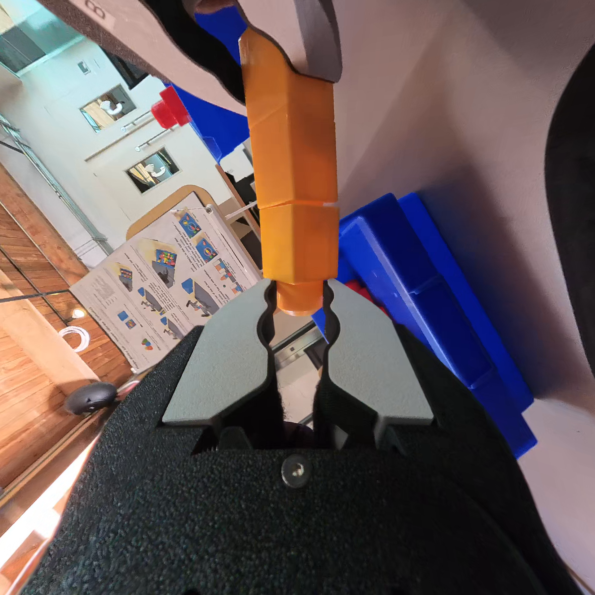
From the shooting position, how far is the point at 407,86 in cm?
13.8

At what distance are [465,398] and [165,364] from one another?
0.088 metres

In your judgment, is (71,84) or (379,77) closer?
(379,77)

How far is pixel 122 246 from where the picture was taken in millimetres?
578

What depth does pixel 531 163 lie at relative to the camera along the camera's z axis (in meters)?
0.107

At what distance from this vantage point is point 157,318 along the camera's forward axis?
2.063 feet

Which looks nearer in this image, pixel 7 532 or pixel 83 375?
pixel 7 532

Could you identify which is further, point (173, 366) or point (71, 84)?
point (71, 84)

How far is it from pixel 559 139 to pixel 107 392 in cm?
330.4

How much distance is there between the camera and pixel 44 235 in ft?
11.949

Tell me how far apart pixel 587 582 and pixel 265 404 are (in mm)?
523

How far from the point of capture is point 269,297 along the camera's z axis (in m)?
0.114

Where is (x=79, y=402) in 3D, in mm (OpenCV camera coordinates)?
(-2057, 991, 2359)

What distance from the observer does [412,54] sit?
125 mm

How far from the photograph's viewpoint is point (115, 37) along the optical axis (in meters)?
0.103

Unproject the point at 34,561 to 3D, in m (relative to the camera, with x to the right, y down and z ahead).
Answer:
(-1.731, 1.743, 1.645)

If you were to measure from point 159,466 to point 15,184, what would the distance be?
18.268 feet
